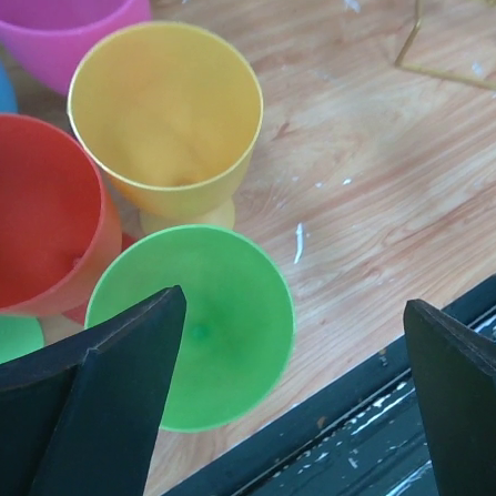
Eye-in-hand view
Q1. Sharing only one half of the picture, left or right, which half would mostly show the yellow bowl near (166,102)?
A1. left

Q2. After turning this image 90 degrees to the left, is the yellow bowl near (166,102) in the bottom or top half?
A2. bottom

